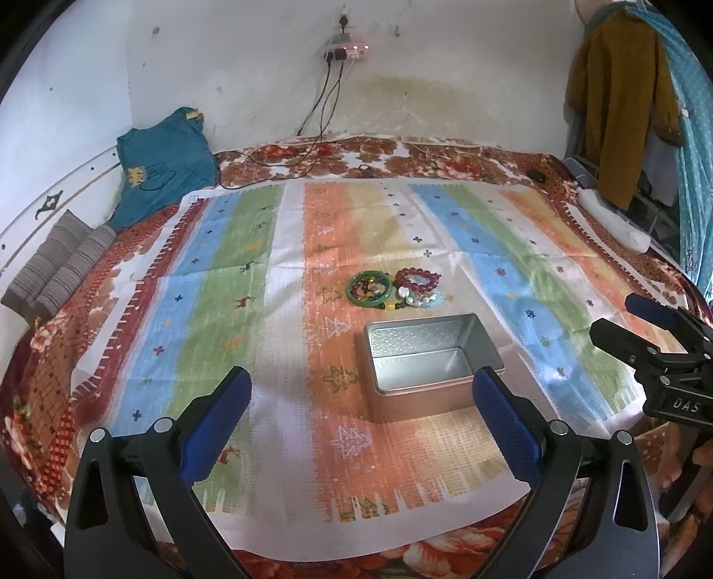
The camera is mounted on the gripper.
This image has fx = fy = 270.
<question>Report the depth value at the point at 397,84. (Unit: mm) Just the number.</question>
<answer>845</answer>
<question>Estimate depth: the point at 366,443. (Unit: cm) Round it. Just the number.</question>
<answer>25</answer>
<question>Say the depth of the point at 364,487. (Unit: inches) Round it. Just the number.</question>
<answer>8</answer>
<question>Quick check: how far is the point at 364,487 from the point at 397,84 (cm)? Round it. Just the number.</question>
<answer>120</answer>
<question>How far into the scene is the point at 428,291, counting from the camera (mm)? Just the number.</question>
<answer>434</answer>
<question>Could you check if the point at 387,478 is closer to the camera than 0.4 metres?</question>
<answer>Yes.</answer>
